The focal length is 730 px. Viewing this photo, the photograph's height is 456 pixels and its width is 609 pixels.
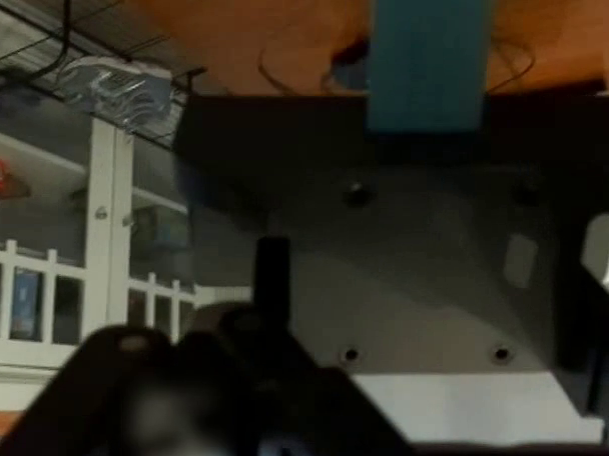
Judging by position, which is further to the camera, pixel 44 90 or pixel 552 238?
pixel 44 90

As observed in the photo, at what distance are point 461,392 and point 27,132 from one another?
1.37 metres

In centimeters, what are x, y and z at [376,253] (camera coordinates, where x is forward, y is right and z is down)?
(14.6, 1.4, 0.5)

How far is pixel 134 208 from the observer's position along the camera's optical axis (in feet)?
7.25

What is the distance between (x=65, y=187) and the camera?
6.738ft

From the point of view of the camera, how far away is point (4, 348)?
167.5cm

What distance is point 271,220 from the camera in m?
0.14

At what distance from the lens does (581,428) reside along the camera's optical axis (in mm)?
1899

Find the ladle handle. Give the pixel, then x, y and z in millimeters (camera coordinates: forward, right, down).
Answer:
(432,10), at (132, 23, -39)

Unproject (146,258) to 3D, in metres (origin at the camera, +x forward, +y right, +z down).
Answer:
(2.211, -0.479, 0.092)

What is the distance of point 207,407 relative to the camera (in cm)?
11.7

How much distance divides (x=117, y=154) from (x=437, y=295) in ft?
6.80

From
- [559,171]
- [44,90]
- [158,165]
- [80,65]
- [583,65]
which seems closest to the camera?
[559,171]

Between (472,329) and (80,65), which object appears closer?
(472,329)

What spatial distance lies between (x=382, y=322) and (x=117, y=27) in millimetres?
2082

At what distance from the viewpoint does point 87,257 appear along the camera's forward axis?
1.99 meters

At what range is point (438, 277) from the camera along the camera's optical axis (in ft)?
0.49

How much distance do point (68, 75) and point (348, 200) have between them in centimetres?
164.6
